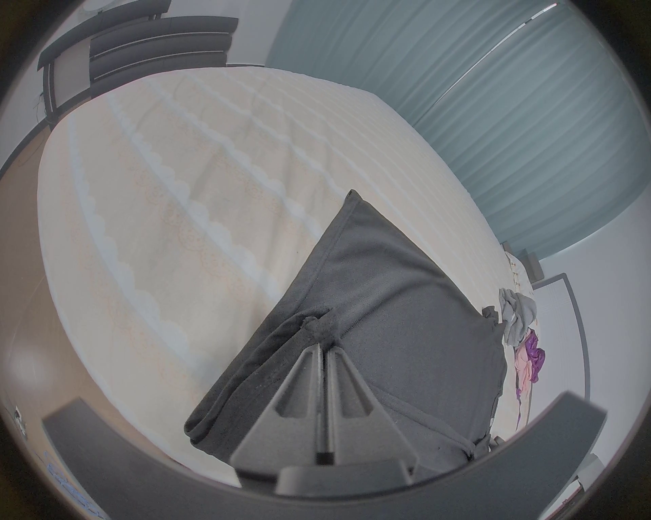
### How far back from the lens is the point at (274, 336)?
115 mm

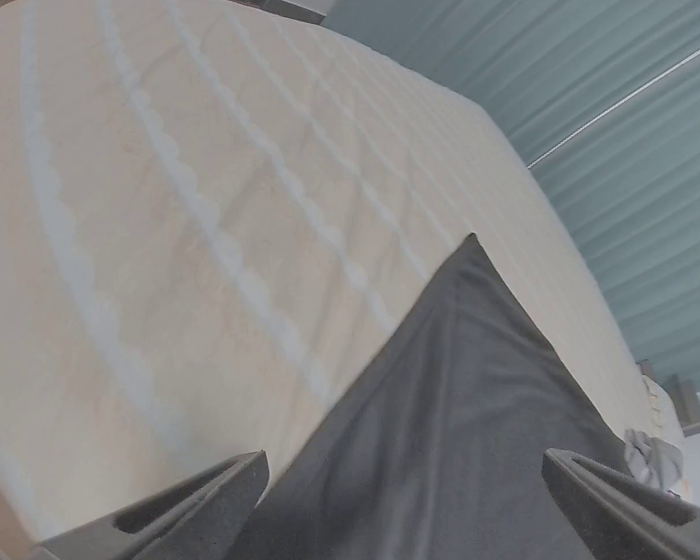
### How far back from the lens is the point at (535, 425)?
259 mm

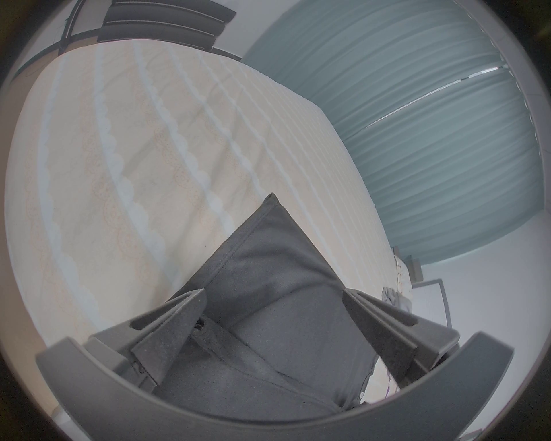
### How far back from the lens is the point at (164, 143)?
133 mm

